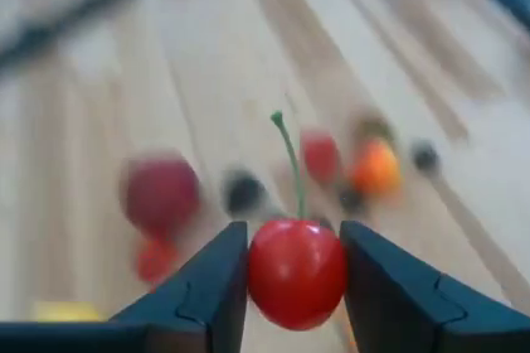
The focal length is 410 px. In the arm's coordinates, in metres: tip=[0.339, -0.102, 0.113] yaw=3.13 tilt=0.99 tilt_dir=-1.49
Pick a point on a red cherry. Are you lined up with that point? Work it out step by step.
Red cherry: at (296, 271)
Where the gripper would land if lowered straight down: (315, 348)
Offset right in the image ~ 0.000 m
Offset up in the image ~ -0.016 m, after correcting for the viewing angle (in raw pixels, the point is above the landing spot)
Image right, in the arm's axes = (cos(yaw), sin(yaw)) = (cos(3.13), sin(3.13)) = (-1.000, 0.012)
Image up, in the arm's axes = (-sin(yaw), cos(yaw)) = (-0.012, -1.000)
Move = offset right * image right + offset up * image up = 0.000 * (-1.000, 0.012) + (-0.016) * (-0.012, -1.000) = (0.000, 0.016) m
New position = tip + move = (0.339, -0.102) + (0.000, 0.016) = (0.339, -0.086) m
Distance to move = sqrt(0.000**2 + 0.016**2) = 0.016 m
Lined up (within 0.02 m)? 0.016 < 0.02, so yes
